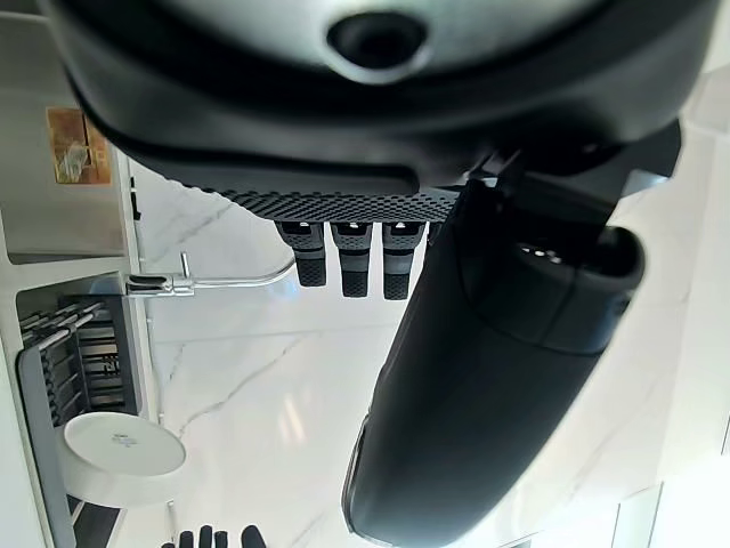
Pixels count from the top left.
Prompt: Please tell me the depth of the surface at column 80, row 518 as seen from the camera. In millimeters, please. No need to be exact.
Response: 379 mm

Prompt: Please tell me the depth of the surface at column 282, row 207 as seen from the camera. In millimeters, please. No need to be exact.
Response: 95 mm

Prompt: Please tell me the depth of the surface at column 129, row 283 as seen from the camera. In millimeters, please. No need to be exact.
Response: 566 mm

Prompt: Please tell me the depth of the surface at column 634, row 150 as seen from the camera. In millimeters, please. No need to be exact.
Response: 54 mm

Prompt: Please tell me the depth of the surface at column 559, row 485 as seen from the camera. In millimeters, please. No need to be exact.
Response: 1122 mm

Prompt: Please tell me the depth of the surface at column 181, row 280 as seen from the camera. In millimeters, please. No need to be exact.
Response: 604 mm

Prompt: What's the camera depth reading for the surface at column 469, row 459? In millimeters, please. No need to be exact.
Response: 77 mm

